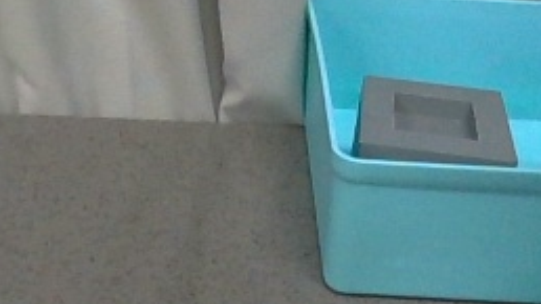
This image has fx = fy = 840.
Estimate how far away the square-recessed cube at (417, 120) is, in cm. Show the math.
True size ≈ 9.1 cm
Endpoints: (359, 117), (507, 127)
Size in the image = sqrt((507 - 359)^2 + (127 - 117)^2) = 148 px
Depth = focal length * true size / size in the image = 840 * 9.1 / 148 = 51.6 cm
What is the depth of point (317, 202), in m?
0.532
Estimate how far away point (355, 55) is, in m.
0.651
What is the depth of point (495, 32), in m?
0.638
